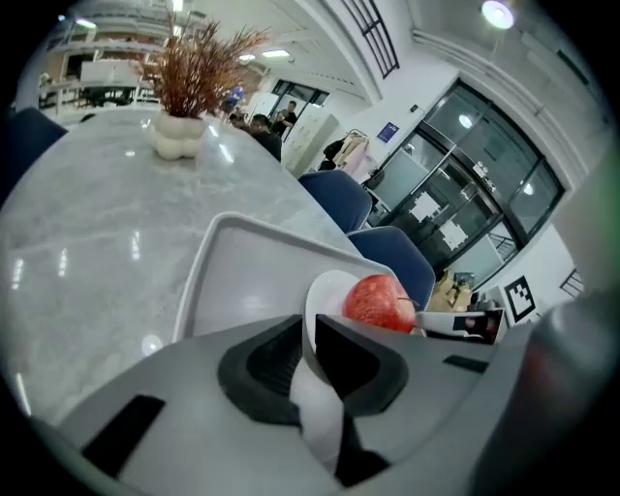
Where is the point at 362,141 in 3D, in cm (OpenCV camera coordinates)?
(104.1, -205.4, 243.4)

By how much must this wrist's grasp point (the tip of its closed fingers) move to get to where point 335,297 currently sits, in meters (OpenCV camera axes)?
(0.029, 0.020, 0.092)

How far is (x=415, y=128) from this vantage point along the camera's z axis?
2289 mm

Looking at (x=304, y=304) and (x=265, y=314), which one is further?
(x=304, y=304)

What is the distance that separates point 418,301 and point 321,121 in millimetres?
3983

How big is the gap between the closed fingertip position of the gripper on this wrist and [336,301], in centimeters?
9.8

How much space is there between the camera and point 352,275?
25.3 centimetres

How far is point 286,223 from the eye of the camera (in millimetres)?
273

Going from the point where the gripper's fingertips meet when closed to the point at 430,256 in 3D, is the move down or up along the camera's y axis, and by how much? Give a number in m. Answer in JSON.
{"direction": "down", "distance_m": 0.165}

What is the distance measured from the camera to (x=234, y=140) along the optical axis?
1.370 ft

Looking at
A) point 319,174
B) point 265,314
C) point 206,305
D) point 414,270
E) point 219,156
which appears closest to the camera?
point 206,305

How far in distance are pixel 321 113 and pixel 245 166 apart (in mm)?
3899

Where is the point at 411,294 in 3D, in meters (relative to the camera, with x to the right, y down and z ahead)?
(0.373, 0.175, 0.464)

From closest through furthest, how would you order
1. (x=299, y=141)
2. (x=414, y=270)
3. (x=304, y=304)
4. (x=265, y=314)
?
(x=265, y=314) → (x=304, y=304) → (x=414, y=270) → (x=299, y=141)

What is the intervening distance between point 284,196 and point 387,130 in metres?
3.638

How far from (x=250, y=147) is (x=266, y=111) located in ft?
18.484

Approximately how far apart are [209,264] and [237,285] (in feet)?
0.115

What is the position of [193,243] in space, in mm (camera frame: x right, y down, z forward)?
(-135, -3, 144)

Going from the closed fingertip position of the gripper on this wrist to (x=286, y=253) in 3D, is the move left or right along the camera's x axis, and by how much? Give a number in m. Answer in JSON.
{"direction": "left", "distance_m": 0.040}

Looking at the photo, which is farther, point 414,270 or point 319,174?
point 319,174

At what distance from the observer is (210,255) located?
136mm

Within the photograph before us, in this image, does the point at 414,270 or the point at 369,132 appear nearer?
the point at 414,270

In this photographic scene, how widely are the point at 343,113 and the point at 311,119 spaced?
82.8 centimetres

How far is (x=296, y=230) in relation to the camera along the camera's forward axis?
0.919 feet

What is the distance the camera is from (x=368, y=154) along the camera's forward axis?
273.4 centimetres

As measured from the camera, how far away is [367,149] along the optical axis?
2.645m

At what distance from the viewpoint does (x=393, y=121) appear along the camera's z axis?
232.9 cm
